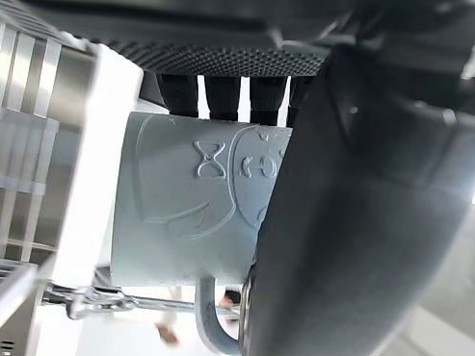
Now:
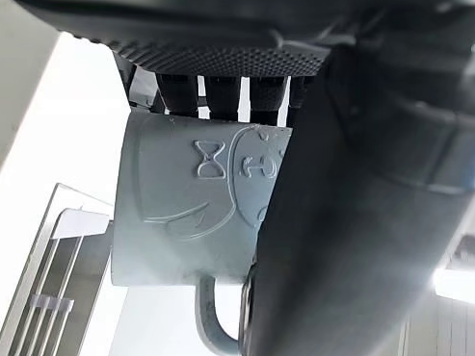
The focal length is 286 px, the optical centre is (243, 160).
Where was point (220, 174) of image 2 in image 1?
moved
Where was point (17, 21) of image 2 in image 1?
out of view
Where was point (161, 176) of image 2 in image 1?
moved
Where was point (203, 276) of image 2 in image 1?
moved
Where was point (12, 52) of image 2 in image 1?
out of view
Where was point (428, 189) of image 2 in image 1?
on the gripper
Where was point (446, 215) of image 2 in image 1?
on the gripper
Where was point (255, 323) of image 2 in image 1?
on the gripper
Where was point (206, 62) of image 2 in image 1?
on the gripper
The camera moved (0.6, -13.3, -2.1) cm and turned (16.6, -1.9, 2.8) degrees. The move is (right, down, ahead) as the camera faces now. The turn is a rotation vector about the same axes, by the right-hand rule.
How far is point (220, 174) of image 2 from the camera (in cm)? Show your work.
In image 1: it moved, so can't triangulate
Depth: about 10.4 cm
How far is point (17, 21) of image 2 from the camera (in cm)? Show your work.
In image 1: out of view, so can't triangulate
Depth: about 20.3 cm
